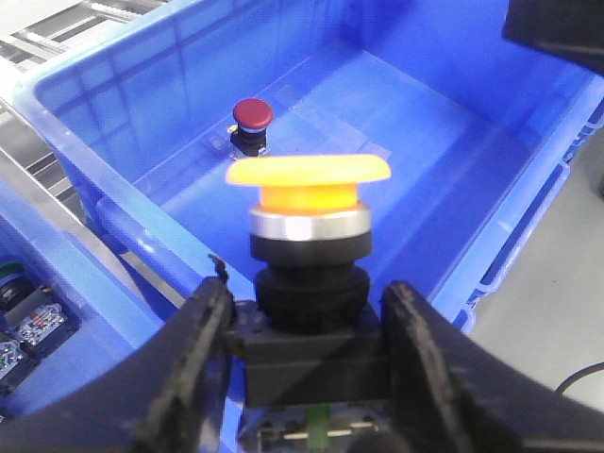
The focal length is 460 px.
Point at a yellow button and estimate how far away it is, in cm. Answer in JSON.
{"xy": [294, 183], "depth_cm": 9.4}
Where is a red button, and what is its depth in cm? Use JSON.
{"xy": [252, 113], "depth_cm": 44.6}
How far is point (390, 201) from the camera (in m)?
0.50
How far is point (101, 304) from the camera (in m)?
0.24
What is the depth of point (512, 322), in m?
1.04
